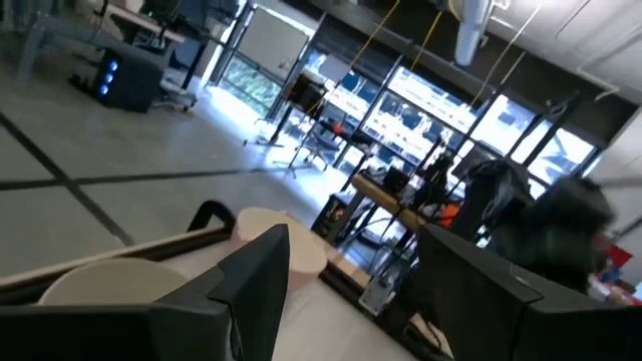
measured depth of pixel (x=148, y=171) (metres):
2.2
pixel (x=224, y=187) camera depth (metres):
2.6
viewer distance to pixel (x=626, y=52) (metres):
2.9
